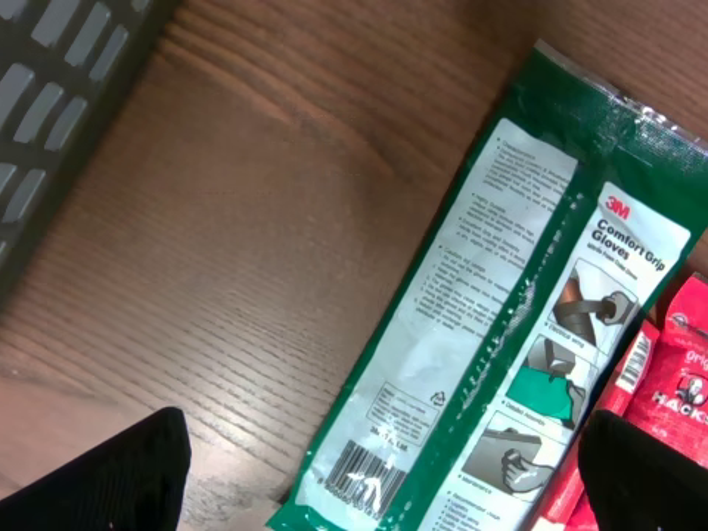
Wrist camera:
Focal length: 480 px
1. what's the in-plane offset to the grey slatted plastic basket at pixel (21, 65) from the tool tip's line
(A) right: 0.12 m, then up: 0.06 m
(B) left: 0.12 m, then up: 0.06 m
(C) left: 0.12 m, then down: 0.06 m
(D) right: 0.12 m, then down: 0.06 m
(B)
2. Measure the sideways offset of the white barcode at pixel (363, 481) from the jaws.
left: 0.01 m
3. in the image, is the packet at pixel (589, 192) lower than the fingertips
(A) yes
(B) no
(B)
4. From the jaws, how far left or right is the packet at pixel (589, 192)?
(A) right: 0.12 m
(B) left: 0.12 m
(A)
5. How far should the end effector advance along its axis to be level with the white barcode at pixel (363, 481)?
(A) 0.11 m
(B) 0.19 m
(A)
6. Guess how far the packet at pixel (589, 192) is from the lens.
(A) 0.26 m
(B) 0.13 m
(A)
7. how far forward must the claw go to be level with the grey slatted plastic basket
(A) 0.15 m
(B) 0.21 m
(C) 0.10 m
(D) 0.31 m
(C)
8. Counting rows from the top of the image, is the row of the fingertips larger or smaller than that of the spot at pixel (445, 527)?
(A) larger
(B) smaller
(B)
